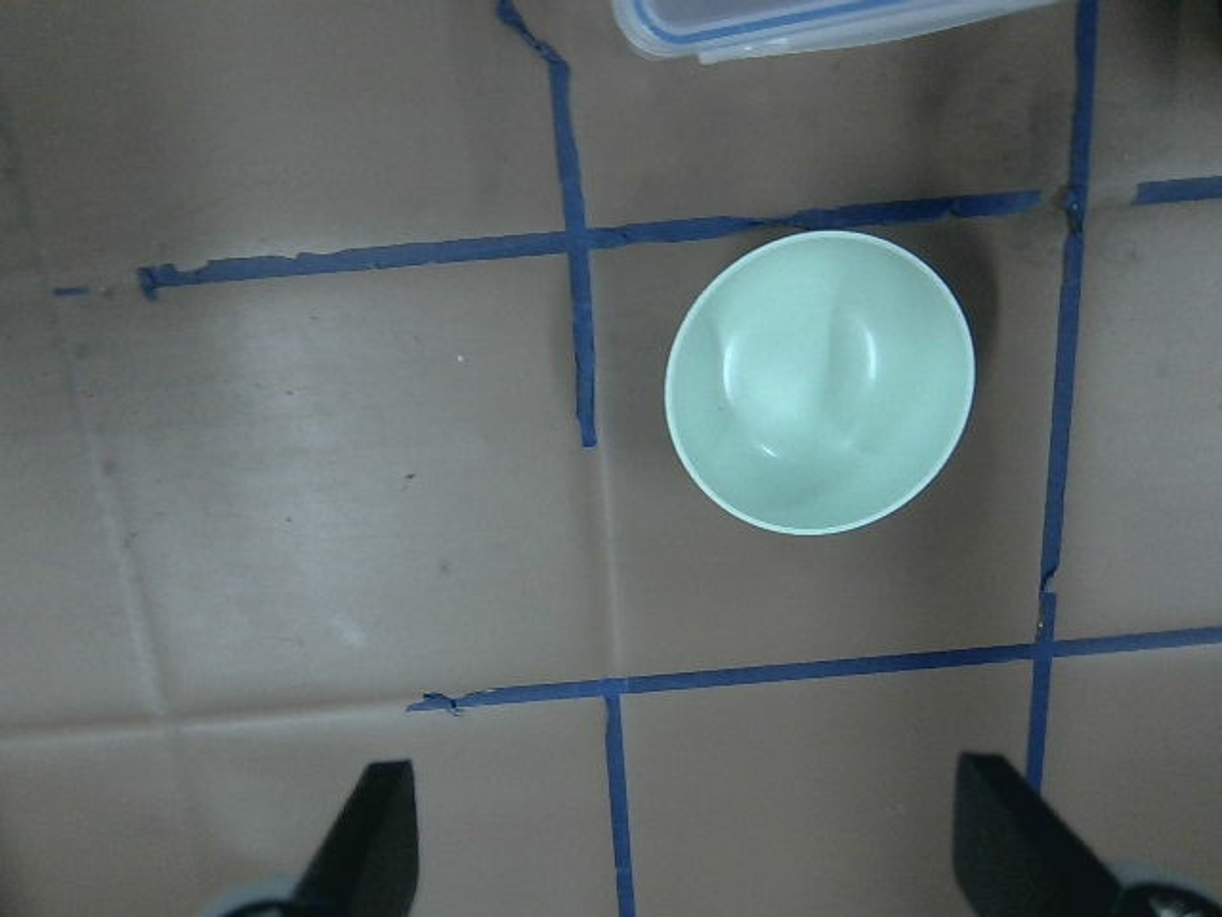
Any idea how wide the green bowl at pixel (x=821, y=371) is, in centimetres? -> 13.2 cm
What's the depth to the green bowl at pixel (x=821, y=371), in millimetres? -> 431 mm
